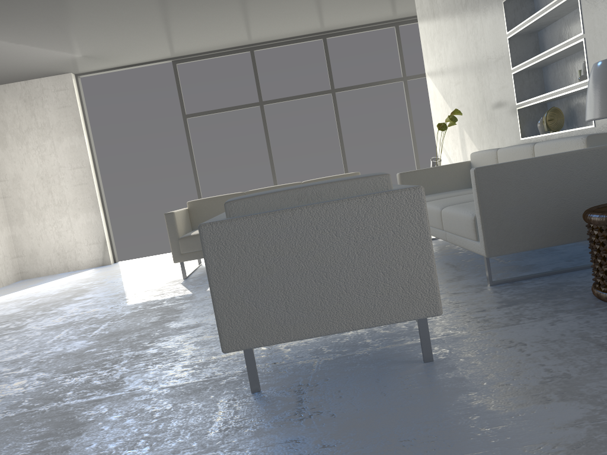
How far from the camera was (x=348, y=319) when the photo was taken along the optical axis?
1.74m

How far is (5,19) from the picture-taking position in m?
4.63

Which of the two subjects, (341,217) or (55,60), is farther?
(55,60)

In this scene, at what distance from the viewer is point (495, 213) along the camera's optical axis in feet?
8.26

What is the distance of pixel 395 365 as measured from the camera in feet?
5.91

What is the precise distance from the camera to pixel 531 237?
8.31 ft

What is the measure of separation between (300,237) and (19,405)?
133 cm

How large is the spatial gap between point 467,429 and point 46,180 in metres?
6.72

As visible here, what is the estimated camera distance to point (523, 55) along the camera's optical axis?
3.75 meters

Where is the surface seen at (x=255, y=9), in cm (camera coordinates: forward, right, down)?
(548, -50, -228)

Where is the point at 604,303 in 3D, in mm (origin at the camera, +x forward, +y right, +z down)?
(2056, 1179, 298)

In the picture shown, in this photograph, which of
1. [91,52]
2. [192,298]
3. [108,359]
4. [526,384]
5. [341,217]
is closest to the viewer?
[526,384]

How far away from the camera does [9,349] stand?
119 inches

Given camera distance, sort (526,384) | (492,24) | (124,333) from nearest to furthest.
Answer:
1. (526,384)
2. (124,333)
3. (492,24)

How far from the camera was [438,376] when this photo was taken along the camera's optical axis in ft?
5.41

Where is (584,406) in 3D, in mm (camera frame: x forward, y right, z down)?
(1318, 705, 450)

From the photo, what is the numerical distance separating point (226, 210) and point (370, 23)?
5.76 metres

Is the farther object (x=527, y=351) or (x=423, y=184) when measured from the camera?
(x=423, y=184)

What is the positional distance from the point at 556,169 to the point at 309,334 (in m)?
1.54

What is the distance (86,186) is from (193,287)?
3498 millimetres

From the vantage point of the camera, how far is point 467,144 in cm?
497

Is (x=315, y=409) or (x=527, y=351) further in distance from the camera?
(x=527, y=351)

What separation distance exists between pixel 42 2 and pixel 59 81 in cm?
245
